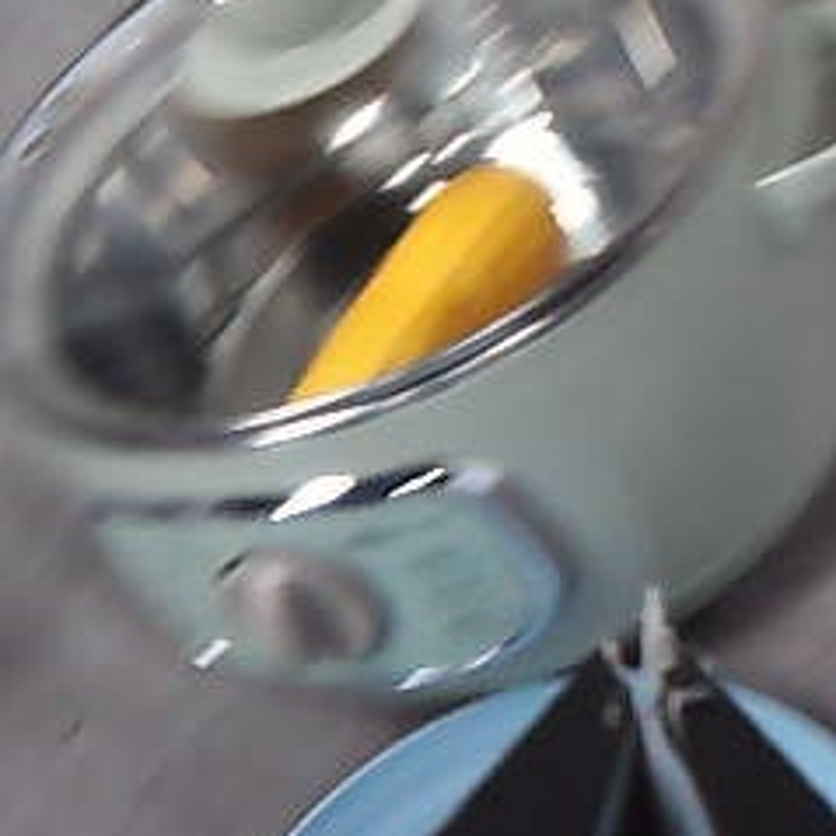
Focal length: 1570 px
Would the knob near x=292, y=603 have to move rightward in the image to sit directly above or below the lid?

Yes

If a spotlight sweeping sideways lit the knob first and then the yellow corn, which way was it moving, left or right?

Right

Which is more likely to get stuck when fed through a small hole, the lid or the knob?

The lid

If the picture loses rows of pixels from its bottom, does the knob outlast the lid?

No

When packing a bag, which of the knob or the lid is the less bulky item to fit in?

The knob

